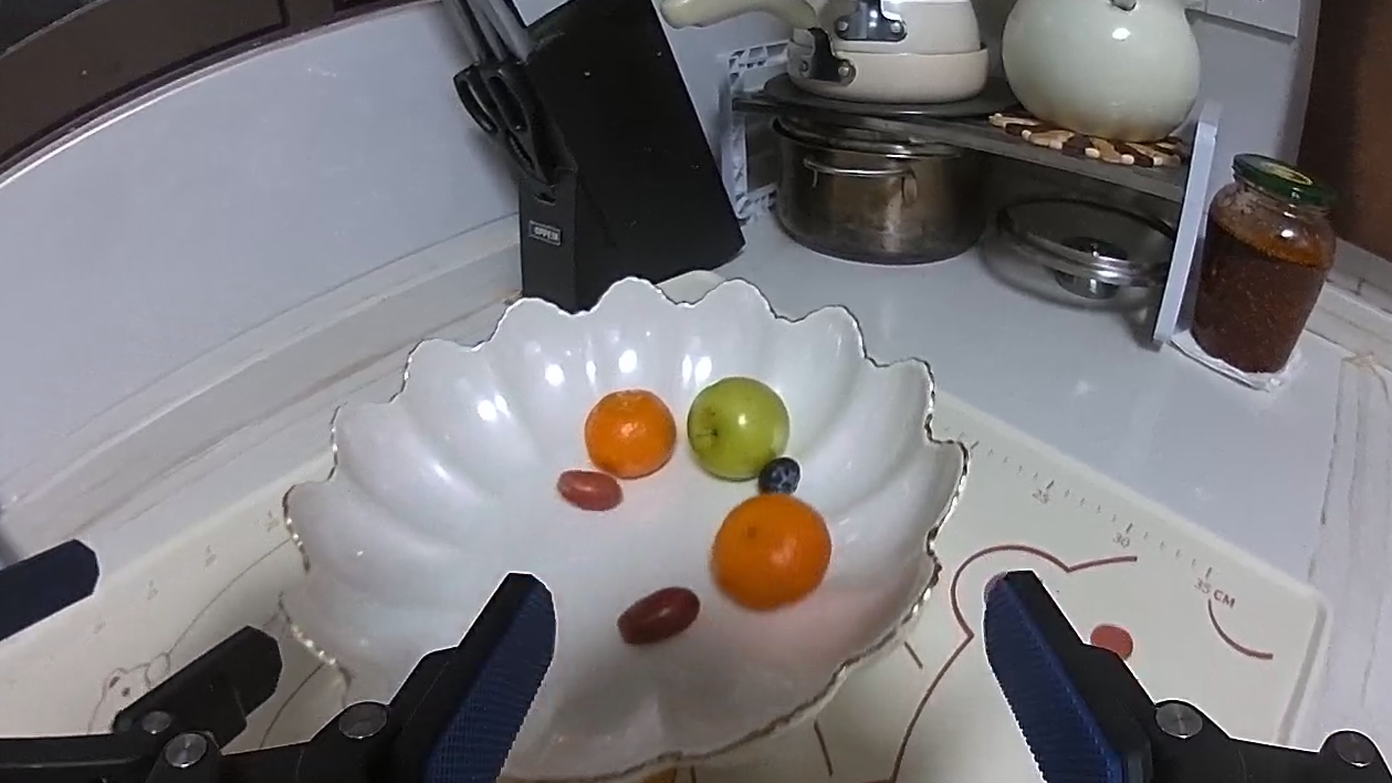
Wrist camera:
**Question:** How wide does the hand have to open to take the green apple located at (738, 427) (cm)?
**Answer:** 4.9

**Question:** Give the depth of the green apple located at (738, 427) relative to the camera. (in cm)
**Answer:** 31.3

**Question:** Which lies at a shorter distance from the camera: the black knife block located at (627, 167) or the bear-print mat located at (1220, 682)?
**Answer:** bear-print mat

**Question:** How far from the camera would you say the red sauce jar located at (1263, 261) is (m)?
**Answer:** 0.363

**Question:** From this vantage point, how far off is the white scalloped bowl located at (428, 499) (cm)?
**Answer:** 30.8

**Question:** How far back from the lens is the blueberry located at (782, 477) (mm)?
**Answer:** 313

